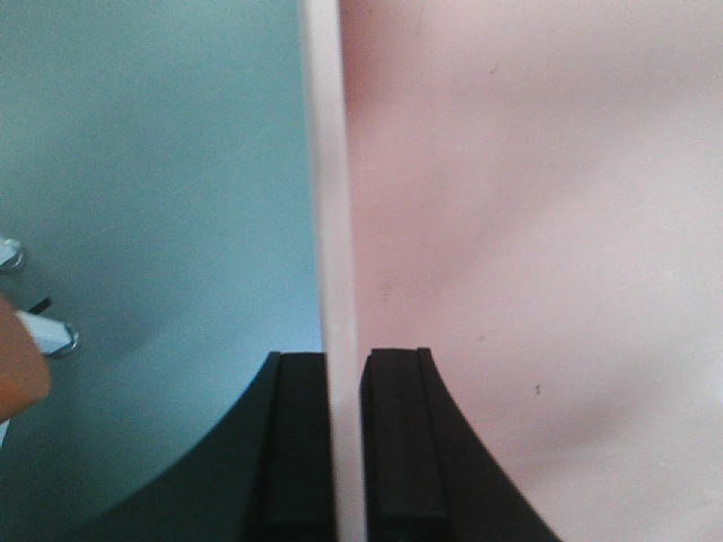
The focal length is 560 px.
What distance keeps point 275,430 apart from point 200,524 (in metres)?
0.03

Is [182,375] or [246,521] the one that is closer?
[246,521]

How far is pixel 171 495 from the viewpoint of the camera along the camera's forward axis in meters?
0.07

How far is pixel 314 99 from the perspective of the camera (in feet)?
0.37

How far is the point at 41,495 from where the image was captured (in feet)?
3.48

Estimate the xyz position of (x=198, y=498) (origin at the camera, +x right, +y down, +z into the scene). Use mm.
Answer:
(-19, 32, 71)

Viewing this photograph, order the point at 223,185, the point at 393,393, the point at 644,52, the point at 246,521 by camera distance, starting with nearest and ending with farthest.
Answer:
1. the point at 246,521
2. the point at 393,393
3. the point at 644,52
4. the point at 223,185

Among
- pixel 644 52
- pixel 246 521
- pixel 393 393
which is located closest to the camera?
pixel 246 521

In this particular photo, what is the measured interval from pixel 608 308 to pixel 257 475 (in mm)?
205

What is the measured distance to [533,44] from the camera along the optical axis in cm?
24.1

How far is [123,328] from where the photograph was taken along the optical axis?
102.9cm

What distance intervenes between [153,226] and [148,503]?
40.69 inches

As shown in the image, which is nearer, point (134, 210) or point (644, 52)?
point (644, 52)

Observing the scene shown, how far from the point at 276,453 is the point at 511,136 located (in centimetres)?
20.2

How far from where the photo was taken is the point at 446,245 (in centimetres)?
24.9

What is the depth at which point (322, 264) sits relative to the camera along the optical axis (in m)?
0.12

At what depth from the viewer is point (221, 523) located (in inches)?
2.55

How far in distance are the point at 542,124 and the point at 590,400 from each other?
120 mm

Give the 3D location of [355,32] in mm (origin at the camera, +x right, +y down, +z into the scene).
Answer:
(3, -90, 239)

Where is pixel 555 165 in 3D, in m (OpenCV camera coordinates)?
(0.092, -0.035, 0.250)

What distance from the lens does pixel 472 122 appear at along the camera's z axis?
0.829ft

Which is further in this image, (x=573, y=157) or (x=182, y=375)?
(x=182, y=375)

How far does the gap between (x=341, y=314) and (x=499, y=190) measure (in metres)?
0.17
